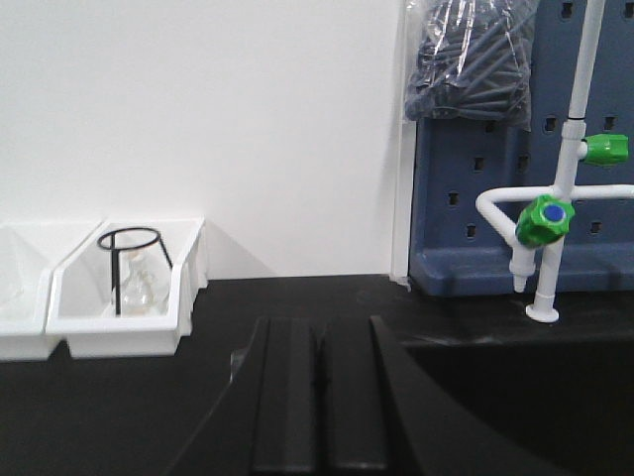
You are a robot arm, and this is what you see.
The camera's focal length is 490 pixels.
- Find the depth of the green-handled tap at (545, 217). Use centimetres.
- 44.8 cm
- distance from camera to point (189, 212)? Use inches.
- 31.3 in
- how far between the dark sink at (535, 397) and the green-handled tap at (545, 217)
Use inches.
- 13.8 in
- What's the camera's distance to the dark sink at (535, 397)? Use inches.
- 26.8 in
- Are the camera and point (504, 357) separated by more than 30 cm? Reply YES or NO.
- YES
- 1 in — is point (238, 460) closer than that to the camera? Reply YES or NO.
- NO
